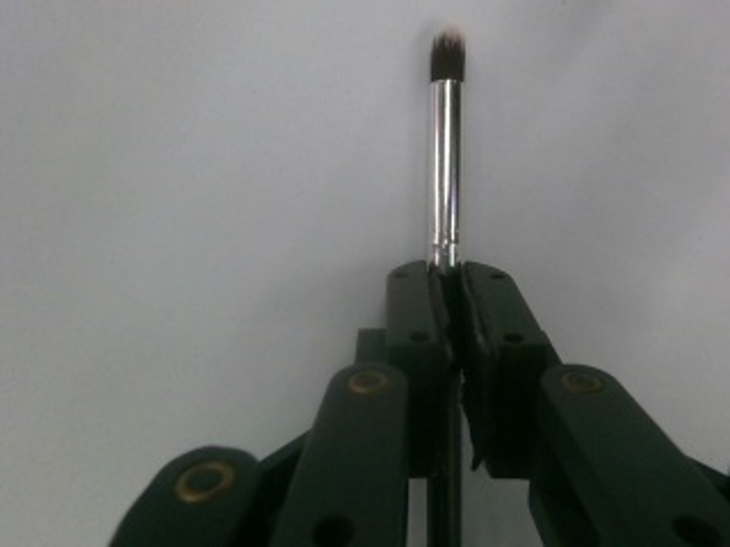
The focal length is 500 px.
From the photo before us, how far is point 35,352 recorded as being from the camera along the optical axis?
11.1cm

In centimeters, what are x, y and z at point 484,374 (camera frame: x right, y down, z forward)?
(1.8, 1.5, 7.4)

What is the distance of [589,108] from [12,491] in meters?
0.153

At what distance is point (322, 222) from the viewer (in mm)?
110

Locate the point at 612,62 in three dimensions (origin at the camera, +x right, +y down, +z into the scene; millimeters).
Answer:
(56, -48, 109)

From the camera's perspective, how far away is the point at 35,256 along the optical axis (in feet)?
0.361

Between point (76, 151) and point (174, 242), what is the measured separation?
0.028 metres

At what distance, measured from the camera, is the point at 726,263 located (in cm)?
11.1

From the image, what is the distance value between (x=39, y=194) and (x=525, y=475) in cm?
11.1

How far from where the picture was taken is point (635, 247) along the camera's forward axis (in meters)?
0.111

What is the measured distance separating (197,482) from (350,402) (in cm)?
2.0

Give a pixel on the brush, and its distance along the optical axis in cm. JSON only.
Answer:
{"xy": [443, 160], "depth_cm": 10.7}

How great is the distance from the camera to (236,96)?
0.109m

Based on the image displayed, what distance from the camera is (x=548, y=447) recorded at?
0.069m

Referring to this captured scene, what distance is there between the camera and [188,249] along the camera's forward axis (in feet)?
0.361
